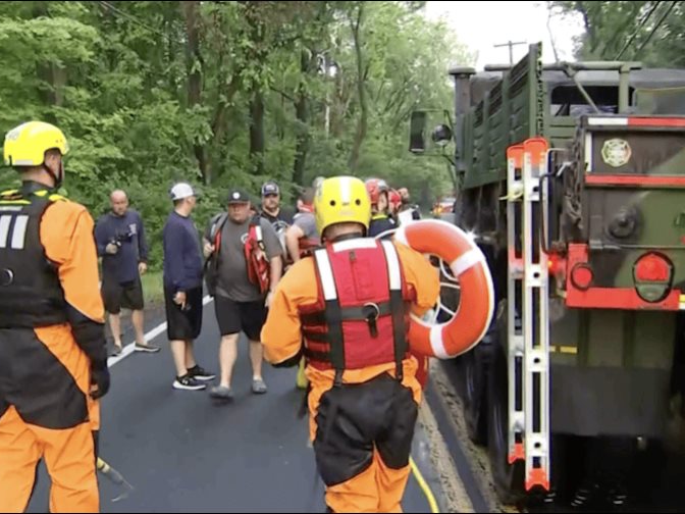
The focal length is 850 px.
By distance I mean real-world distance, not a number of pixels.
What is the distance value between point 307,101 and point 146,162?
10.3ft

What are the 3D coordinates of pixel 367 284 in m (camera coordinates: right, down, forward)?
(0.09, 0.10, 3.20)

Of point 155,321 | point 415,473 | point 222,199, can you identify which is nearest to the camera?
point 415,473

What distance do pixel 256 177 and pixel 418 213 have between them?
247cm

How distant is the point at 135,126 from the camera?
3.94m

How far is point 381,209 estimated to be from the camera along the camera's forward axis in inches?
280

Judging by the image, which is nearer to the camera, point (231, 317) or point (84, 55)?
point (84, 55)

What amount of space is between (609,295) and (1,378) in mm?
2569

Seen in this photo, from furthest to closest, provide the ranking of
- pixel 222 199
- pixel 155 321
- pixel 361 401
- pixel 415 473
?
pixel 155 321
pixel 222 199
pixel 415 473
pixel 361 401

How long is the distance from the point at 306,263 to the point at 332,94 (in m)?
6.96

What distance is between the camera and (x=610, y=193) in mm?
3719

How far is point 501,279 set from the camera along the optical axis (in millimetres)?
4468

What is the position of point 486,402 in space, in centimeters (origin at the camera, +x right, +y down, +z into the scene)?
(94, 95, 561)

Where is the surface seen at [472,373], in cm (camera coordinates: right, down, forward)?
(90, 81, 597)

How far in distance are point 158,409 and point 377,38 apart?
12.3m

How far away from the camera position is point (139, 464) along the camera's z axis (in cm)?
473

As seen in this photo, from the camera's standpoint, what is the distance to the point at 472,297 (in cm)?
335

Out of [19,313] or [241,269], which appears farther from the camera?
[241,269]

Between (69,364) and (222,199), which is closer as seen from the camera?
(69,364)

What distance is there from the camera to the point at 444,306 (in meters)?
4.17

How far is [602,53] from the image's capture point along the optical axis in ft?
16.8

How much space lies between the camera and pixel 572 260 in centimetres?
377

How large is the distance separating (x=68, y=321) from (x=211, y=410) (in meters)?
3.06
